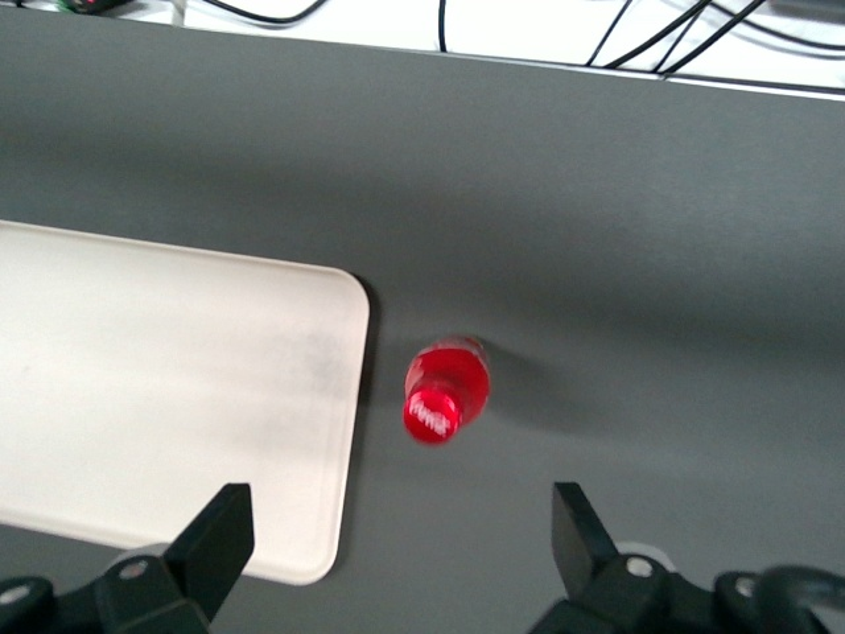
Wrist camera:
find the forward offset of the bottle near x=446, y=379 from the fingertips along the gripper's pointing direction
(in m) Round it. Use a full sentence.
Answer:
The gripper's remaining advance to be level with the bottle near x=446, y=379 is 0.10 meters.
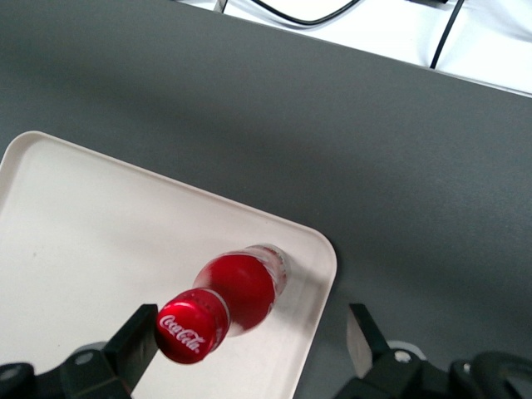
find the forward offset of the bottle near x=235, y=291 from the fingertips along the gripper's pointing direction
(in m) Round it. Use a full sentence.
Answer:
The gripper's remaining advance to be level with the bottle near x=235, y=291 is 0.02 meters.
